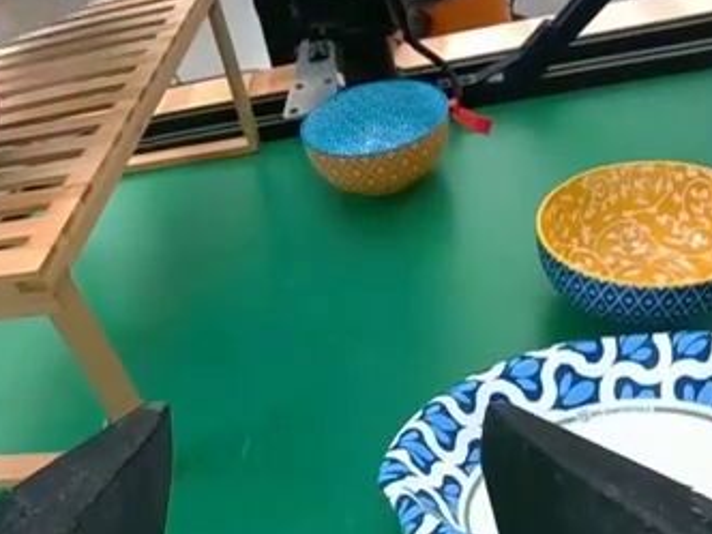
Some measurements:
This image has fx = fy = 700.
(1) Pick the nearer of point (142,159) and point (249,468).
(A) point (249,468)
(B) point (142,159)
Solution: A
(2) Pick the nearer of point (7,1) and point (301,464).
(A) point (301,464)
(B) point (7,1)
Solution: A
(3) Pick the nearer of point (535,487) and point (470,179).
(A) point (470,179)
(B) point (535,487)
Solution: B
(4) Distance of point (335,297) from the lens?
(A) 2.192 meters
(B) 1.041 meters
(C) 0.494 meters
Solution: C
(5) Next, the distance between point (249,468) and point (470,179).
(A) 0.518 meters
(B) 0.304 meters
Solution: B
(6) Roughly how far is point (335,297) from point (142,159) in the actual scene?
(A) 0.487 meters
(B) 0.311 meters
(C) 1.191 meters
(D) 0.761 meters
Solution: B
